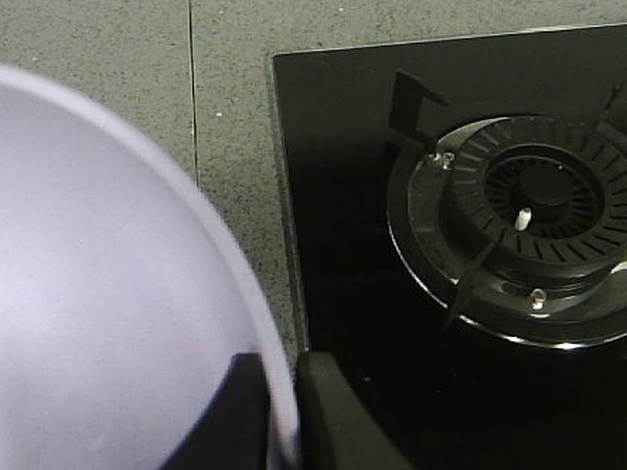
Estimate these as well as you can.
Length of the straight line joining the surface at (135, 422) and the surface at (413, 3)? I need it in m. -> Approximately 0.476 m.
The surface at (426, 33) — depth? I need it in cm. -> Roughly 53.4 cm.
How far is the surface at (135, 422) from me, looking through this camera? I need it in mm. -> That's 147 mm.
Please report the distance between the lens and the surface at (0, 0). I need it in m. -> 0.559 m from the camera.
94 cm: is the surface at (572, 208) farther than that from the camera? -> No
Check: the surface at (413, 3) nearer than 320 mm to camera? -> No
